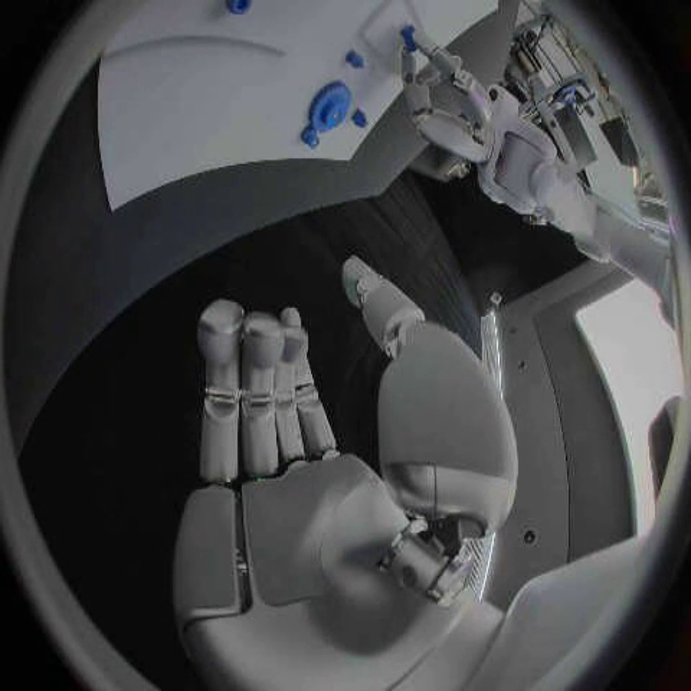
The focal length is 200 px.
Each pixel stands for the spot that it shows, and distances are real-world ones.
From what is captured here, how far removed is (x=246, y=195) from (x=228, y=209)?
1.23 inches

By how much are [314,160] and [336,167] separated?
0.086 meters

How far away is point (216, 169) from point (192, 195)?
35 mm

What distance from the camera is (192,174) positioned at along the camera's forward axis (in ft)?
0.429

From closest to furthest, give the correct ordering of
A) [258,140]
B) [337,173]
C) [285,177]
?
[258,140], [285,177], [337,173]

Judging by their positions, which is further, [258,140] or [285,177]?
[285,177]

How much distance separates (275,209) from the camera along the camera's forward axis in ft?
1.036

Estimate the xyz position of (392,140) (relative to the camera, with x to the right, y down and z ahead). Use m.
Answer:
(0.130, -0.407, 0.370)

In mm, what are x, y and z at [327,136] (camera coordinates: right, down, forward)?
(-18, -252, 227)

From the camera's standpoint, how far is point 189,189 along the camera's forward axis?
14.2cm

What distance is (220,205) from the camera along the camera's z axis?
202mm

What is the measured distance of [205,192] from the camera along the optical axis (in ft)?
0.535

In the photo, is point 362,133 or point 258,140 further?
point 362,133

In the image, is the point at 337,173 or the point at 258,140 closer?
the point at 258,140

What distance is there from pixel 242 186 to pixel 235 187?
0.040ft

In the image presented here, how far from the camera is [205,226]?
0.207 metres

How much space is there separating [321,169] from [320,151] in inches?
2.24

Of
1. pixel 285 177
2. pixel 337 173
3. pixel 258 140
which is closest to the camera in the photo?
pixel 258 140

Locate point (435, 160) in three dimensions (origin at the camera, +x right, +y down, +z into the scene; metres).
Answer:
(0.741, -1.148, 1.141)

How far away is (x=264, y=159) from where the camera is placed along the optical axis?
0.189m

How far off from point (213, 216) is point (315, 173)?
199mm

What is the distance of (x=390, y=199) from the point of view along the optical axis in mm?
1605

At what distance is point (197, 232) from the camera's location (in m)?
0.203
